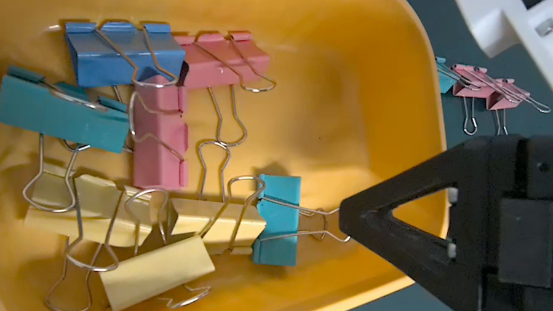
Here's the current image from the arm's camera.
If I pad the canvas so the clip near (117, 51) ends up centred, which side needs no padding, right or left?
right
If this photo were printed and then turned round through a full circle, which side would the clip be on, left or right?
left
